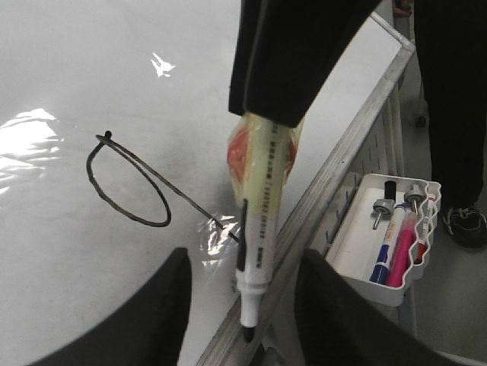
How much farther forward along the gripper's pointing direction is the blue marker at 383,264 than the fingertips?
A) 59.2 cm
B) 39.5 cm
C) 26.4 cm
C)

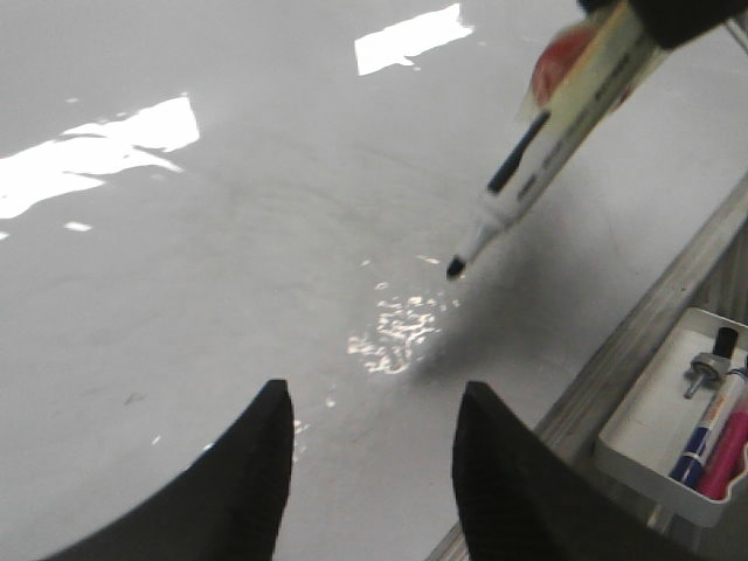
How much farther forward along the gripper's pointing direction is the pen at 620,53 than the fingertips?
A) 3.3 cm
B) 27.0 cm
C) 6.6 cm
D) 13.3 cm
C)

